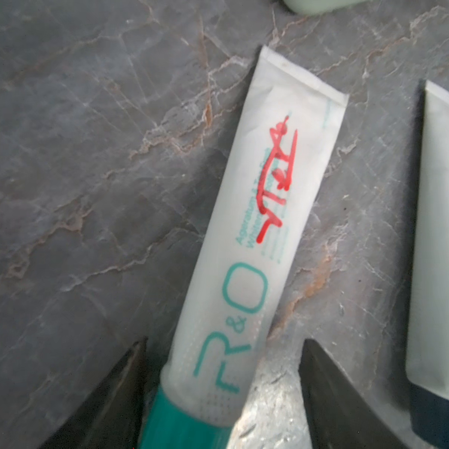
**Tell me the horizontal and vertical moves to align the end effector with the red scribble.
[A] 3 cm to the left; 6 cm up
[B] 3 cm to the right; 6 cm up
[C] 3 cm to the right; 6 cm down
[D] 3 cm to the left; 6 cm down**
B

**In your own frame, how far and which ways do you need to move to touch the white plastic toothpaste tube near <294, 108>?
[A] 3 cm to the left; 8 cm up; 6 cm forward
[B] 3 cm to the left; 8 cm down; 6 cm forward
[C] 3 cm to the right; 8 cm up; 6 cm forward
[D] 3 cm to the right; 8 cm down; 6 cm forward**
C

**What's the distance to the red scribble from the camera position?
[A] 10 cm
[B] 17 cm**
A

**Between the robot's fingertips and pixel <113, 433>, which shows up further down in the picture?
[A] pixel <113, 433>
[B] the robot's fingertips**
A

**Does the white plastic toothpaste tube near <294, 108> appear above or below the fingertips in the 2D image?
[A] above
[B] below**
A

